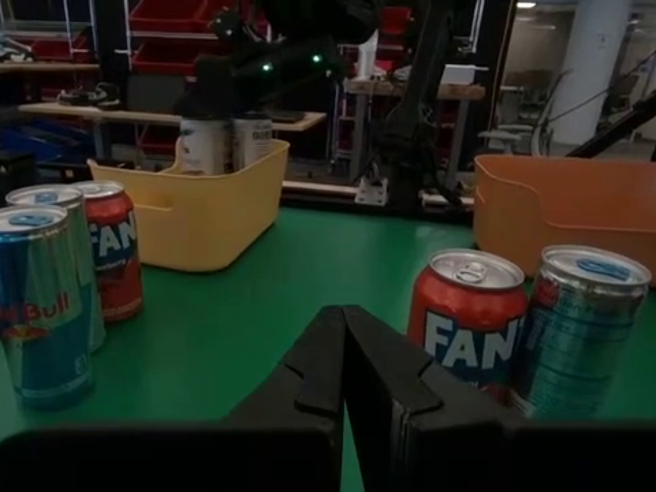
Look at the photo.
1. Interpolating halfway from the red can at pixel (468, 312) toward the blue-silver can at pixel (40, 298), is the new point to the right or left of where you started?
left
2. If the blue-silver can at pixel (40, 298) and the red can at pixel (468, 312) traded places, would the red can at pixel (468, 312) then be on the left or right of the blue-silver can at pixel (40, 298) in the photo?
left
